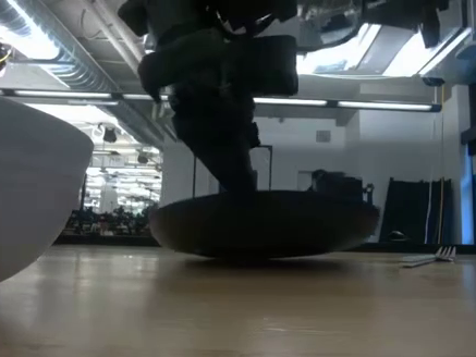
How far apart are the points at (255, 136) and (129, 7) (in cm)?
15.8
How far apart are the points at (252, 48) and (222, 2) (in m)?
0.058
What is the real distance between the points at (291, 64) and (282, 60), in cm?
0.8
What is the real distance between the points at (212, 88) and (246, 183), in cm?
7.8
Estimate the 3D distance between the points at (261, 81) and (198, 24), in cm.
6.8
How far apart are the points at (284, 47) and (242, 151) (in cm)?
9.0
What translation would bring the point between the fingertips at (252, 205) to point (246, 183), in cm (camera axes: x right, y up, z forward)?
-0.4, 1.7, -0.5
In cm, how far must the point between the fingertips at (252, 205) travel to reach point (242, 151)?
4.3
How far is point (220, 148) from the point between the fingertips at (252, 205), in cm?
5.1
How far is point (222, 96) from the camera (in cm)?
26.6
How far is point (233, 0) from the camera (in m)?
0.295
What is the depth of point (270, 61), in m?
0.280
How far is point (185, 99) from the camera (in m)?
0.260
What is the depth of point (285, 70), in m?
0.278
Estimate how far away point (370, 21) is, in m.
0.471
